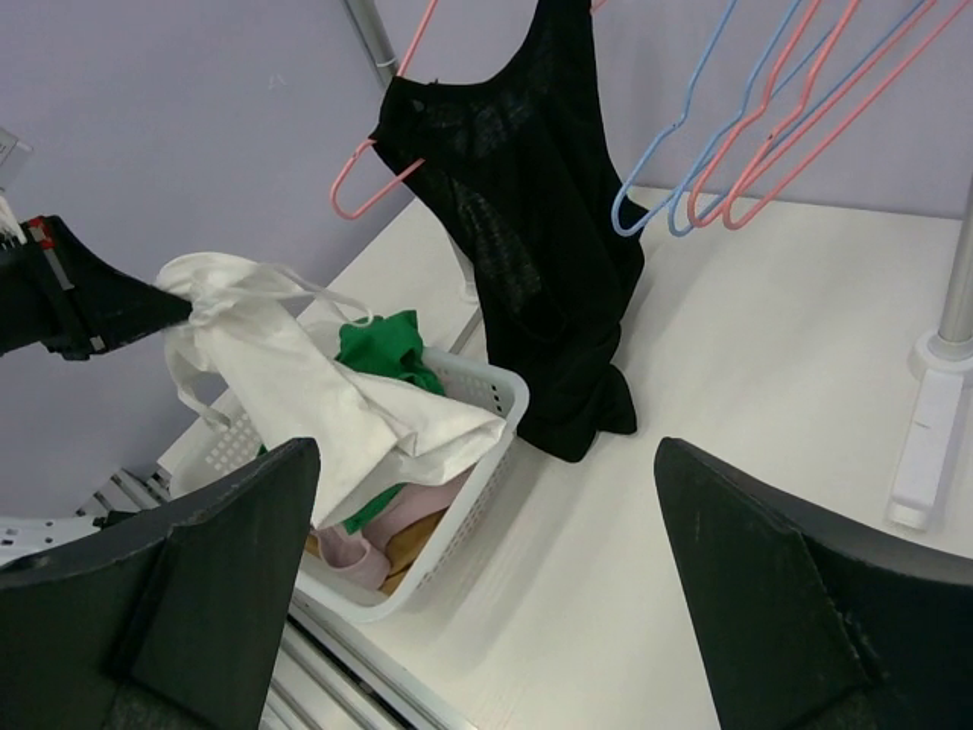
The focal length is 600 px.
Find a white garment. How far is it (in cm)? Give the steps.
Location: (383, 432)
Opposite edges: (159, 275), (424, 485)
Span in the image = √((424 − 159)² + (485 − 275)²) = 338 px
Physical span ≈ 27.7 cm
Depth = focal length × physical span / span in the image = 600 × 27.7 / 338 = 49.2 cm
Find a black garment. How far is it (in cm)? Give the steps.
Location: (519, 178)
Opposite edges: (484, 83), (561, 457)
Span in the image = √((561 − 484)² + (457 − 83)²) = 382 px
Physical span ≈ 36.0 cm
Depth = focal length × physical span / span in the image = 600 × 36.0 / 382 = 56.5 cm
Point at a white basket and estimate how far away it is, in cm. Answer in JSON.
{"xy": [478, 384], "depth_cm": 60.8}
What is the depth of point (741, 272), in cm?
70.9
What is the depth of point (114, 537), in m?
0.086
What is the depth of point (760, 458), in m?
0.555
